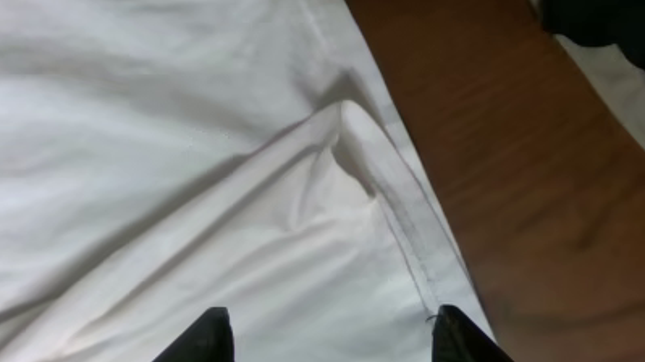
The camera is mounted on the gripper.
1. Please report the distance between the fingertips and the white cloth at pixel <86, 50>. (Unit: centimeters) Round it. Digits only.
21
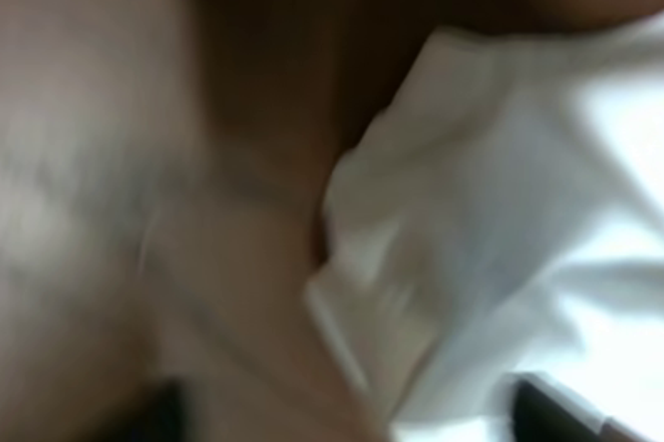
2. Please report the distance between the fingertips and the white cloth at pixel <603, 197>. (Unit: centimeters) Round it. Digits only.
16
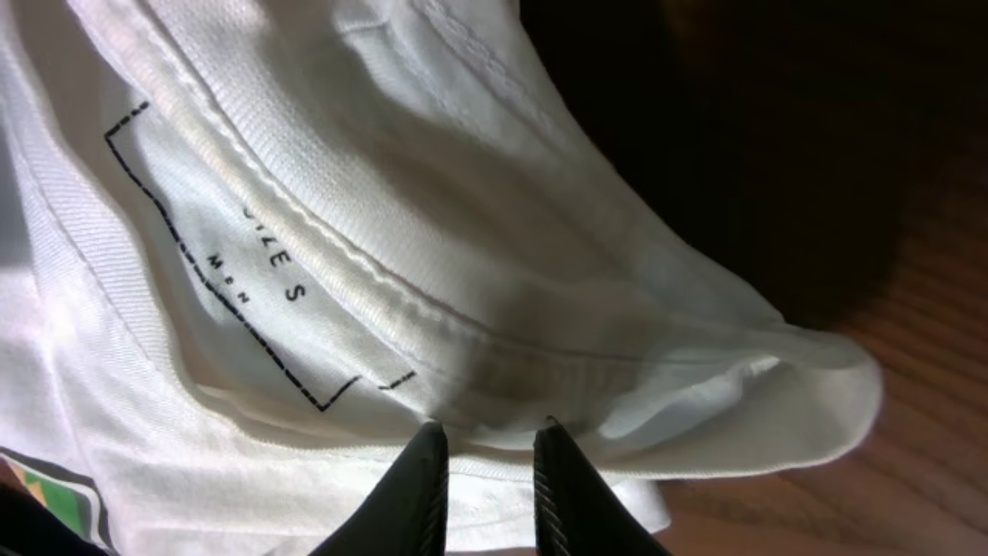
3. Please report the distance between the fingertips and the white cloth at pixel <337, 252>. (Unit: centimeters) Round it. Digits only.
6
